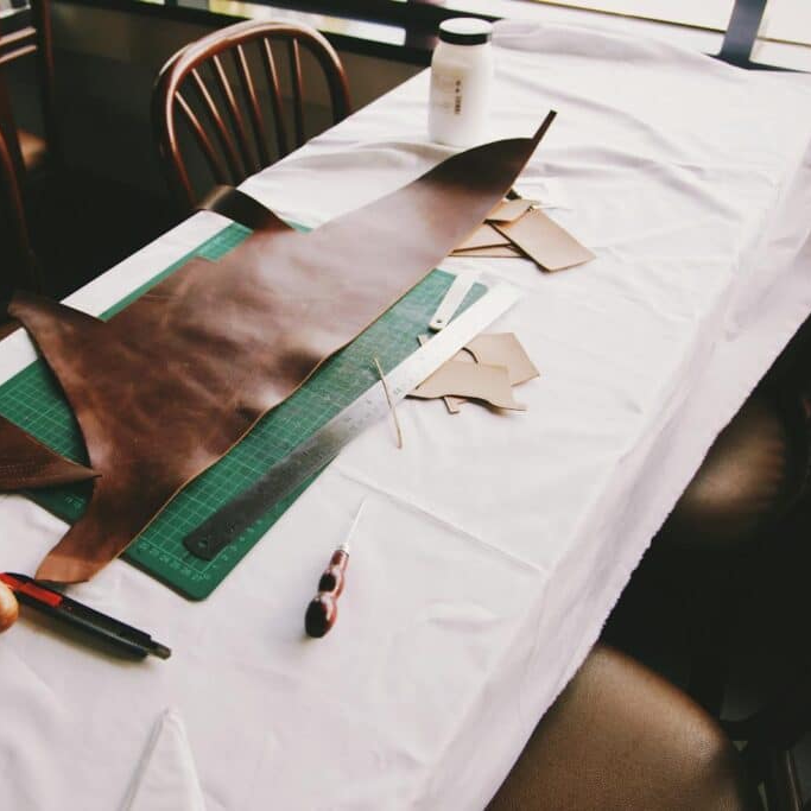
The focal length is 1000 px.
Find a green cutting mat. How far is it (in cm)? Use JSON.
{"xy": [245, 458], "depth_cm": 89.5}
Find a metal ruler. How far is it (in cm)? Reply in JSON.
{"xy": [344, 425], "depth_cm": 91.5}
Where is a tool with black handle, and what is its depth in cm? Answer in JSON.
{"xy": [83, 616], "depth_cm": 77.6}
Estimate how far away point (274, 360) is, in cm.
98.6
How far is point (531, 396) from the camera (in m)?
0.942
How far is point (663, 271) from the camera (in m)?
1.075
